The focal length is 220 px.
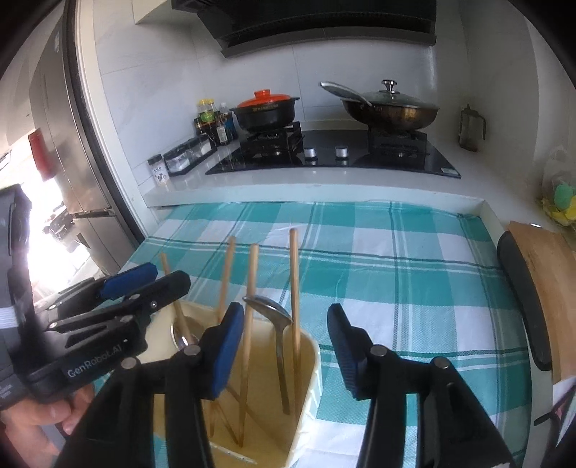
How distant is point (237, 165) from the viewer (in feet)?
2.130

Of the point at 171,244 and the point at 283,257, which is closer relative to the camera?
the point at 283,257

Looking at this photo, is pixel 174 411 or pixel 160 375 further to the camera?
pixel 160 375

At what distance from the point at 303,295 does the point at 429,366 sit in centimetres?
26.5

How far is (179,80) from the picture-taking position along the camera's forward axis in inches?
26.92

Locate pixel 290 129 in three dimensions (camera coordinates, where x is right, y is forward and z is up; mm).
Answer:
(20, 703, 424)

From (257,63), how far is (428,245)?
99.2cm

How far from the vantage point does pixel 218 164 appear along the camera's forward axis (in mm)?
690

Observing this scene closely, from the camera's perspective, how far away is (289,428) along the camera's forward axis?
18.1cm

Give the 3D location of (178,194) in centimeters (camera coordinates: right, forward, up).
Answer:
(-33.1, 61.7, 16.9)

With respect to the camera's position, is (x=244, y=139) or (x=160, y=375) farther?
(x=244, y=139)

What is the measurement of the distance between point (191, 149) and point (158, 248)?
461mm

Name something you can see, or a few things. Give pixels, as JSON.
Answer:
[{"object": "fridge", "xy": [54, 144]}]

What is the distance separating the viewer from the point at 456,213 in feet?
1.293

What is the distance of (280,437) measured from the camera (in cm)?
17.6

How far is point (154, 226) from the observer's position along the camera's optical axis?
734mm

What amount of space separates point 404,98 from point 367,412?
0.722 m

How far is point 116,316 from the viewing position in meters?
0.090
